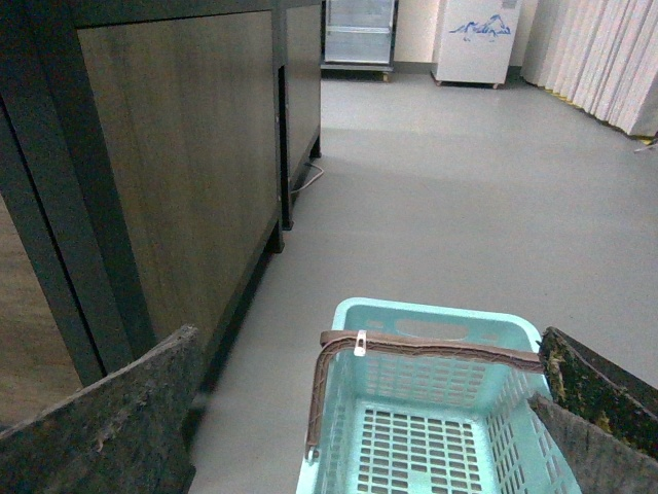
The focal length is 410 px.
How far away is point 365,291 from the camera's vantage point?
941 millimetres

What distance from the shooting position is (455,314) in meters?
0.59

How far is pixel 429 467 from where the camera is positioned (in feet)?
1.96

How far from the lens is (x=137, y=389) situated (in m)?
0.08

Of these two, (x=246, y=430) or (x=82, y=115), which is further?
(x=246, y=430)

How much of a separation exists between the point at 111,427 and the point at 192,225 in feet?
1.60

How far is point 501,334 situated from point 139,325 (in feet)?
1.56

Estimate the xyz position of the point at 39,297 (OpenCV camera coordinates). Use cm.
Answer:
(-27.0, 4.3, 38.1)

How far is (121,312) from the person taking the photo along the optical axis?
38.5 cm

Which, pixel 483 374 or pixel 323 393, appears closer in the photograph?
pixel 323 393

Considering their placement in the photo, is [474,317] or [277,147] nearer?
[474,317]

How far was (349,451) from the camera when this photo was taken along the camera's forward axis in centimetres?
61.7

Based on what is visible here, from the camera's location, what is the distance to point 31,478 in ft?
0.20

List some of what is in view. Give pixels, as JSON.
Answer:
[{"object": "white fridge", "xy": [473, 41]}]

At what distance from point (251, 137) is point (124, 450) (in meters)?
0.75

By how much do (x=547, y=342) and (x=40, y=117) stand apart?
1.103ft

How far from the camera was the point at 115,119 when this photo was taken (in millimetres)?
352

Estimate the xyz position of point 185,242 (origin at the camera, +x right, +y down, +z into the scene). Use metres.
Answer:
(-0.179, -0.011, 0.516)
